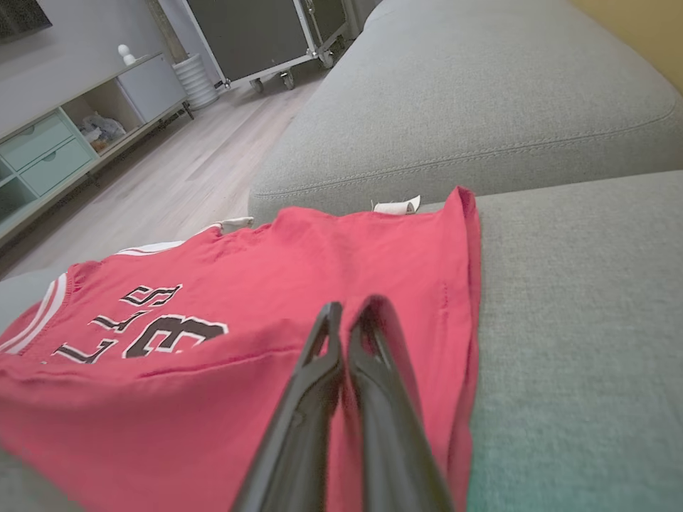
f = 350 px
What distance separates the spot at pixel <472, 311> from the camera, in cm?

I'd estimate 16.8cm.

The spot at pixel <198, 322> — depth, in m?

The depth is 0.225m.

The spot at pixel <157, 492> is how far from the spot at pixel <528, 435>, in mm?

Best guess: 155mm.

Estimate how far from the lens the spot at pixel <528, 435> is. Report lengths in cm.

Somewhere near 12.3cm.

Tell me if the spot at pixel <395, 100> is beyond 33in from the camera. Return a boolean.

False

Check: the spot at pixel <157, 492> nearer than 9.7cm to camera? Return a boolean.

False

